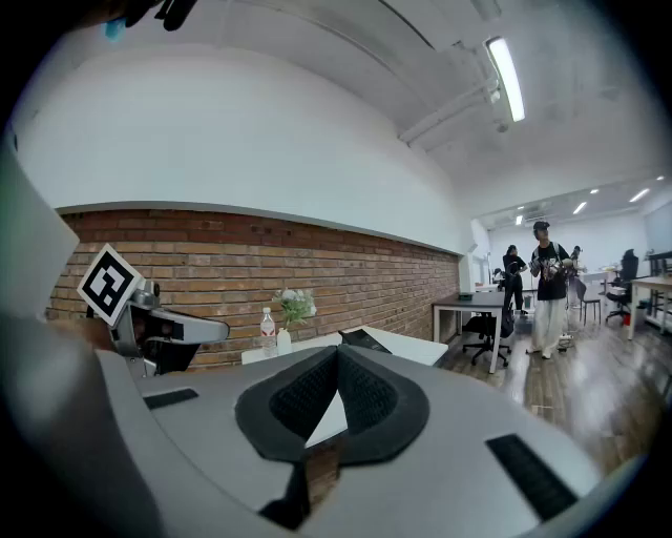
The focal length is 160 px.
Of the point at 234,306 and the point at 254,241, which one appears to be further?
the point at 254,241

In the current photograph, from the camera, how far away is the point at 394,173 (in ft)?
4.44

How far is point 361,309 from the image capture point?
3.729 feet

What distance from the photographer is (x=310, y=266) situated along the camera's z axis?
94.6 centimetres

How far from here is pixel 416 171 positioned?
5.452 feet

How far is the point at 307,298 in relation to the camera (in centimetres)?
73.4

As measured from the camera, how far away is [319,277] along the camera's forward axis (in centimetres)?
97.3

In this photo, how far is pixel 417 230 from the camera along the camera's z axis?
144.9 centimetres

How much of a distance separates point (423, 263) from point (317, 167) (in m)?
1.53

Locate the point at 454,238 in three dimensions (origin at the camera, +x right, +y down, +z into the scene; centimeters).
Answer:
(184.2, -47.4, 215.0)

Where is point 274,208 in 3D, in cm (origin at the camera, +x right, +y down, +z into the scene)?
(-30.4, -28.9, 71.5)

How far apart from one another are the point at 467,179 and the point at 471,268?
5.657ft

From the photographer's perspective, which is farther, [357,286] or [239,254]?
[357,286]

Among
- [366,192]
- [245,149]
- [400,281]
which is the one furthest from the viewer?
[400,281]

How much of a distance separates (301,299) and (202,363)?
23.75 inches

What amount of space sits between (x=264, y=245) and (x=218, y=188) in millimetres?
359

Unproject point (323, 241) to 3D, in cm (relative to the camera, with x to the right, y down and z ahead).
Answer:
(-8.6, -17.5, 101.9)

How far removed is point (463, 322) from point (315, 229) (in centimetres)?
312.7

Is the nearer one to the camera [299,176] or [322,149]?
[299,176]

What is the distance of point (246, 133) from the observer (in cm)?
63.9

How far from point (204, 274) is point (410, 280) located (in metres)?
1.65

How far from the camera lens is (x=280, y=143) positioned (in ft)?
2.47

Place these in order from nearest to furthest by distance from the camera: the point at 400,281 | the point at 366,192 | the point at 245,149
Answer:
the point at 245,149, the point at 366,192, the point at 400,281
